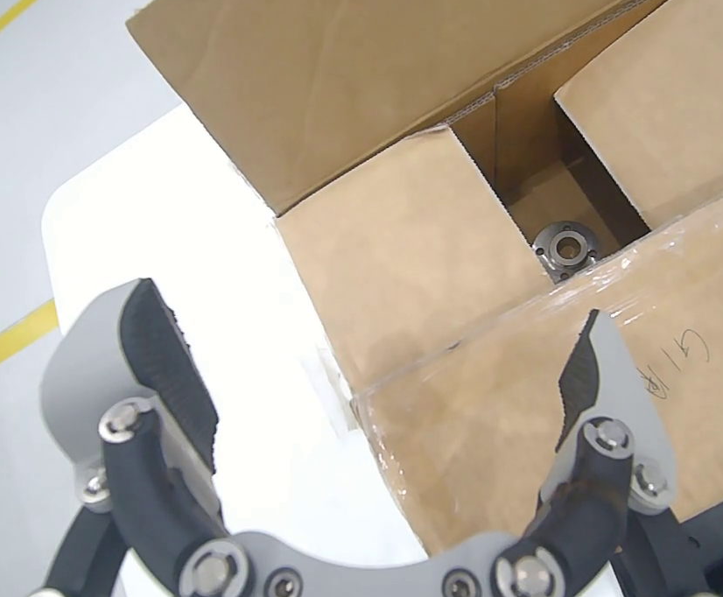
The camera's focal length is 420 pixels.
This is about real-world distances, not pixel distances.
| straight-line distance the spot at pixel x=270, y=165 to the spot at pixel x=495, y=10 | 15.1 centimeters |
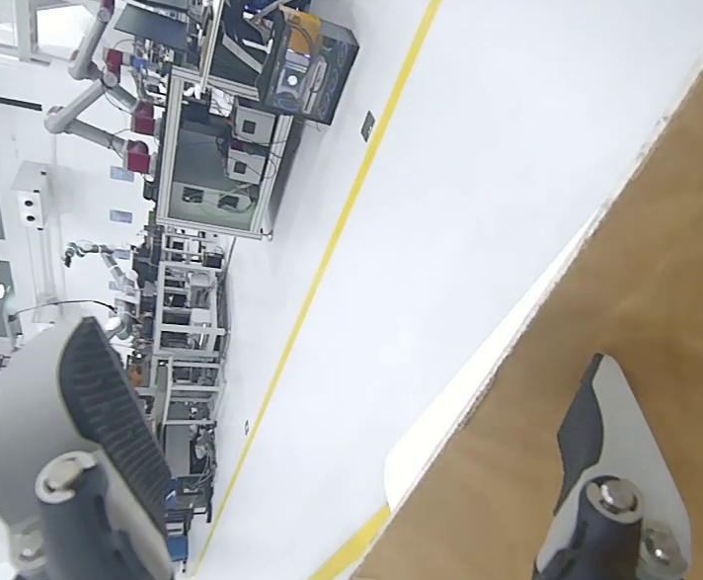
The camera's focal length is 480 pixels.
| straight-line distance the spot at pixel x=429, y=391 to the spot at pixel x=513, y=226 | 62.3 centimeters |
